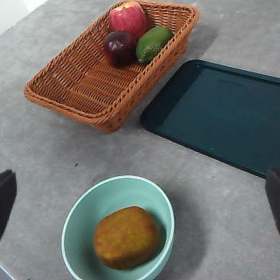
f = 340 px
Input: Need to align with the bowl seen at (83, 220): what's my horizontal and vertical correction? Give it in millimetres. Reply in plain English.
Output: 64 millimeters left and 190 millimeters down to line up with the bowl seen at (83, 220).
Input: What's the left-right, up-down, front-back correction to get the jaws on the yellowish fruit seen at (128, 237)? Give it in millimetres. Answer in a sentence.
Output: It's 13 millimeters left, 184 millimeters down and 167 millimeters forward.
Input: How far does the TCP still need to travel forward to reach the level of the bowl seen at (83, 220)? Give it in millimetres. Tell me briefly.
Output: Approx. 197 millimeters.
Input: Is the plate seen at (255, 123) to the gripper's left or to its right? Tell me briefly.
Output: Right, judging by the image.
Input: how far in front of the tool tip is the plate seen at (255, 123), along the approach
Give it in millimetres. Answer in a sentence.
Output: The plate seen at (255, 123) is 309 millimeters ahead.
